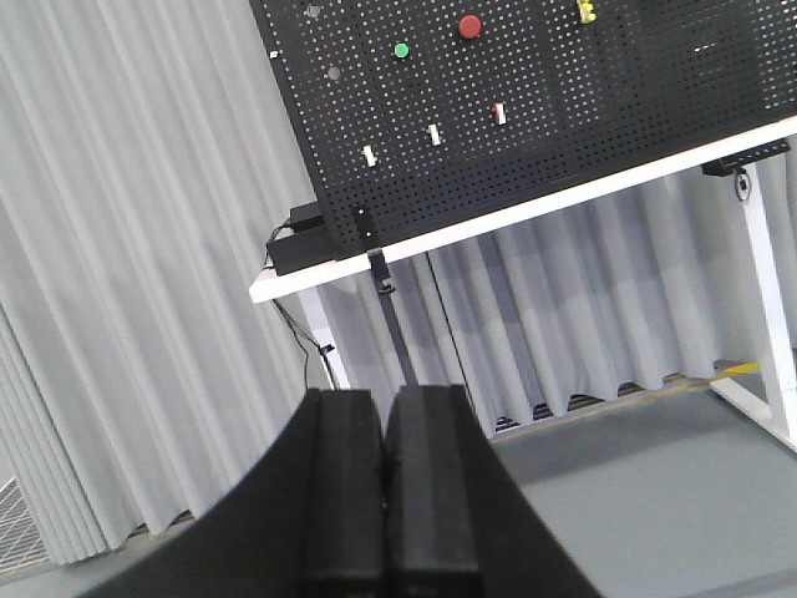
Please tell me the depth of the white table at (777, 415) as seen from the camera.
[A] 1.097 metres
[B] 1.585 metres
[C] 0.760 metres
B
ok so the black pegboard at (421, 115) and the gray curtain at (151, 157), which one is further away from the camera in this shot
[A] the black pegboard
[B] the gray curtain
B
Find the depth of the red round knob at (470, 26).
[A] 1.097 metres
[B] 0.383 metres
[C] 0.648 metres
A
